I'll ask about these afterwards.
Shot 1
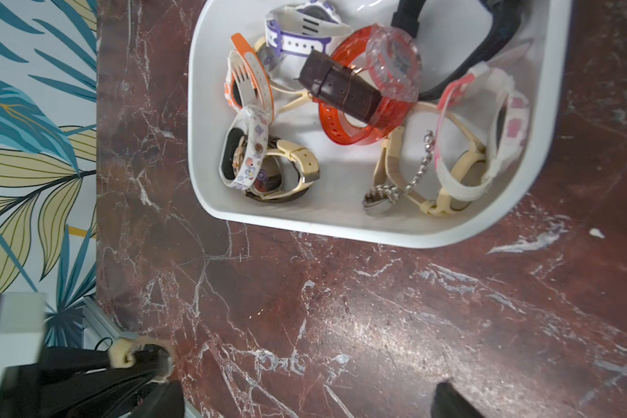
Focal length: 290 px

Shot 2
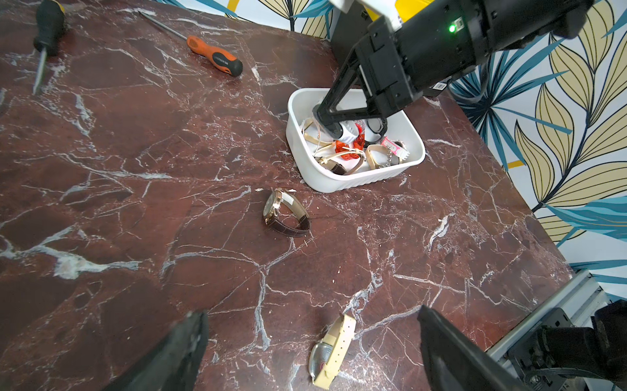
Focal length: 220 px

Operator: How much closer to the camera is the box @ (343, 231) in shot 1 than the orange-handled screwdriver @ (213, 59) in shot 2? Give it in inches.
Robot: 8.4
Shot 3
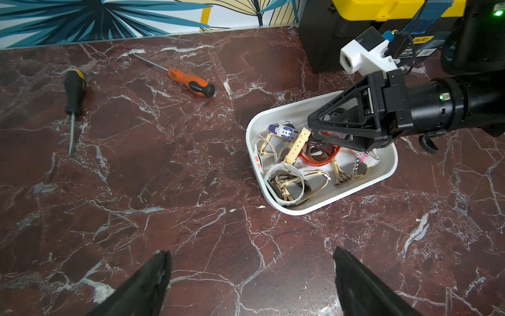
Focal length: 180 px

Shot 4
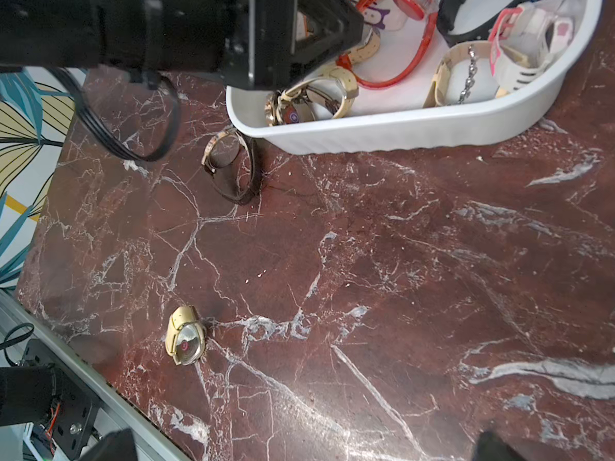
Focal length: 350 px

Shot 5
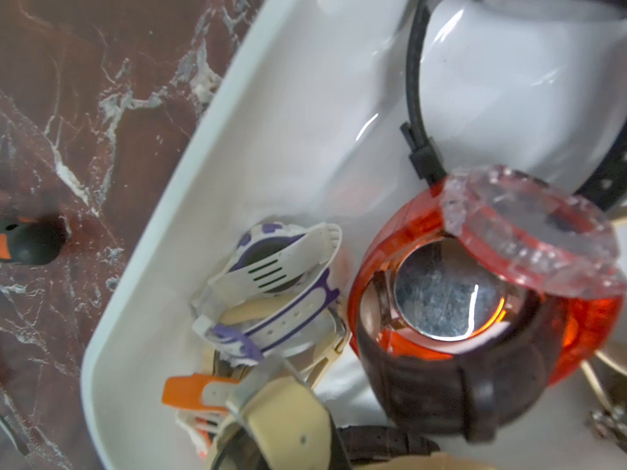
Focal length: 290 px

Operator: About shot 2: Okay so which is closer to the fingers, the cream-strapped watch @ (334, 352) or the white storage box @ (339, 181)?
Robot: cream-strapped watch
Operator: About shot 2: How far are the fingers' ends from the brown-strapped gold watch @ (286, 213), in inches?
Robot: 9.0
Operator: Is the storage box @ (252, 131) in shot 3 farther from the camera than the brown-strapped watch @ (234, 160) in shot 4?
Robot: nope
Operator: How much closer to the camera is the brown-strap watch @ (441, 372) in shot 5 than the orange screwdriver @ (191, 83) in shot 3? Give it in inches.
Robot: 11.2
